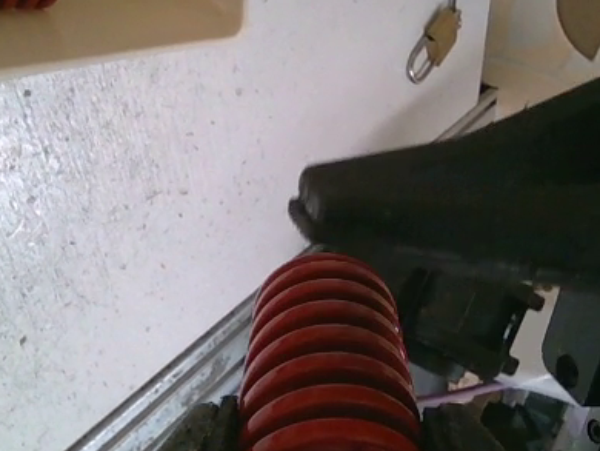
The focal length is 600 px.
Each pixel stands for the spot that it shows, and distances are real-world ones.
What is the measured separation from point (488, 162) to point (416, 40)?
408mm

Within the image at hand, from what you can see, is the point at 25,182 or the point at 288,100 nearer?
the point at 25,182

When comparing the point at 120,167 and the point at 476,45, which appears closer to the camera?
the point at 120,167

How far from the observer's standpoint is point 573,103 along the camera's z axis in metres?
0.104

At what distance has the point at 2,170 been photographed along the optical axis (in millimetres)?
242

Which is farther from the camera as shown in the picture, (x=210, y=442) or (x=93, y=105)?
(x=93, y=105)

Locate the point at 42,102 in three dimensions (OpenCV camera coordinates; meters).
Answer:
(-0.104, -0.050, 0.246)

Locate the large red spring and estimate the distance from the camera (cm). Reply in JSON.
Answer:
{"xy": [326, 388], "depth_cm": 8.6}

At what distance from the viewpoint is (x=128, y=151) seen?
28.9 centimetres

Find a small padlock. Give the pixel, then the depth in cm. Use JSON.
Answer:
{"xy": [434, 40], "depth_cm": 50.1}

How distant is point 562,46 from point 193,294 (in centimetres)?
49.9

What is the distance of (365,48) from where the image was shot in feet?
1.395

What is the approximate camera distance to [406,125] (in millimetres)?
519

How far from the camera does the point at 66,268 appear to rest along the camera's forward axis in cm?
28.2

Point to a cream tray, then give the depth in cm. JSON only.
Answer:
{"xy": [140, 20], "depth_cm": 20.7}

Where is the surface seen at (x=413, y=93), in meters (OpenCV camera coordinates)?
(0.097, -0.113, 0.511)

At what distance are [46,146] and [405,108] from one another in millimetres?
325

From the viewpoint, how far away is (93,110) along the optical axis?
0.266m

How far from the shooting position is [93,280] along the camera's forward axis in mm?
297

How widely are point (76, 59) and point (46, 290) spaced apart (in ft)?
0.463
